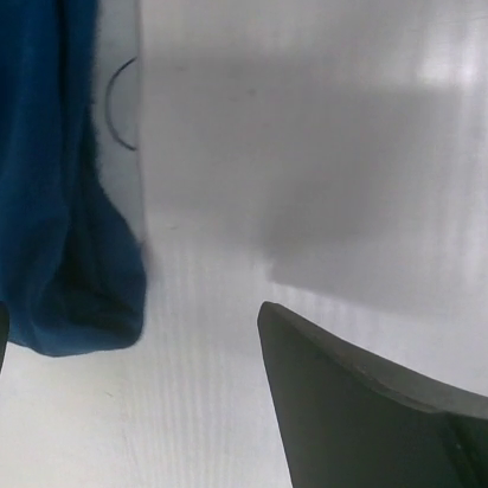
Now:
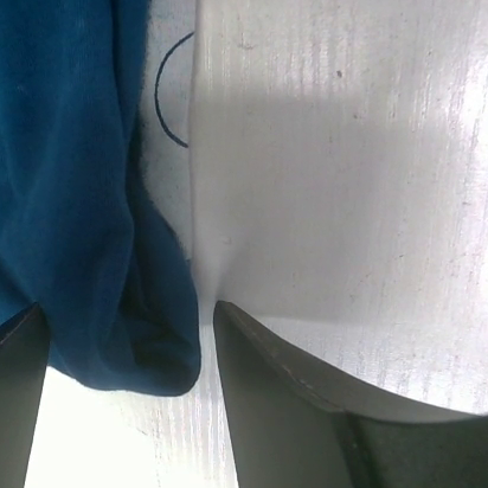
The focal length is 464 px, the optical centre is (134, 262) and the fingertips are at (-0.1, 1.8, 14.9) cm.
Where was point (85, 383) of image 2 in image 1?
[40, 351]
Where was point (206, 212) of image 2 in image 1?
[154, 203]
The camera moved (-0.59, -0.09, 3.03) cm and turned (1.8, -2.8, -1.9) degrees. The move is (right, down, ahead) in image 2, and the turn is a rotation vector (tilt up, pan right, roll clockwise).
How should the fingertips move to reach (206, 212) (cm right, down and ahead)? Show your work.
Match in image 1: (154, 203)
Lens distortion: small
Corrected for the turn = (154, 203) rotated by (-1.8, 2.8, 1.9) degrees = (178, 219)
Parallax in x = 178 − 206 = -28 px
Pixels from centre = 178 − 134 = 44 px
Depth = (focal length × move right − pixels from centre × move ahead) ÷ parallax = (464 × (-0.59) − 44 × 3.03) ÷ (-28) = (-273.76 − 133.32) ÷ (-28) = -407.08 ÷ (-28) = 14.5 cm
Right of the camera = (x − centre x) × depth ÷ focal length = (206 − 134) × 14.5 ÷ 464 = 2.2 cm
Down from the camera = (y − centre y) × depth ÷ focal length = (212 − 262) × 14.5 ÷ 464 = -1.6 cm
From the fingertips = (right, down, depth) − fingertips = (2.2, -1.6, 14.5) − (-0.1, 1.8, 14.9) = (2.3, -3.4, -0.4) cm
Between the fingers? no
